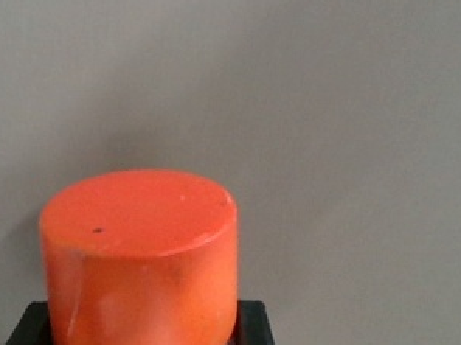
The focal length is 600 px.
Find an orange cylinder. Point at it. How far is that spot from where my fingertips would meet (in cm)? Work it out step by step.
Where the fingertips would meet: at (147, 333), depth ≈ 16.4 cm
Orange cylinder: at (140, 246), depth ≈ 12.1 cm
Forward = object depth − fingertip depth = 12.1 − 16.4 = -4.3 cm
Right of the fingertips ≈ 0.1 cm
Down from the fingertips ≈ -3.4 cm
Total distance = √(forward² + right² + down²) = √((-4.3)² + 0.1² + (-3.4)²) = 5.5 cm
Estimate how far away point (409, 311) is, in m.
0.223
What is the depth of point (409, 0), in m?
0.199
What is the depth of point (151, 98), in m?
0.185
